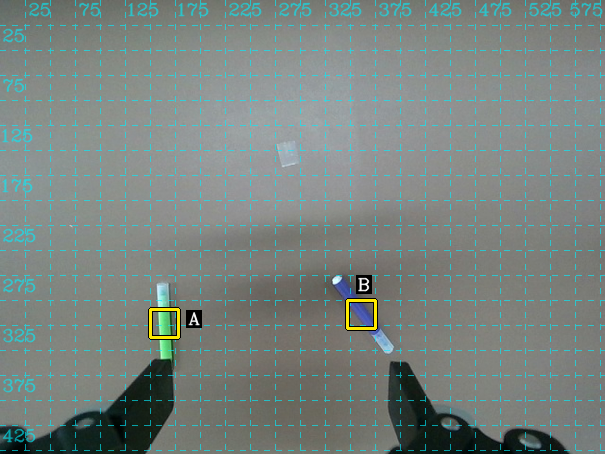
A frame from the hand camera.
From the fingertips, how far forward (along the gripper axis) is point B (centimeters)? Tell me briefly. Estimated 33.3 centimeters.
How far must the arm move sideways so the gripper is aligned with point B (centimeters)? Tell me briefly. Roughly 8.7 centimeters to the right.
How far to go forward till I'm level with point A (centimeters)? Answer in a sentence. That'd be 34.0 centimeters.
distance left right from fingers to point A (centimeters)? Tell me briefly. Estimate: 18.8 centimeters to the left.
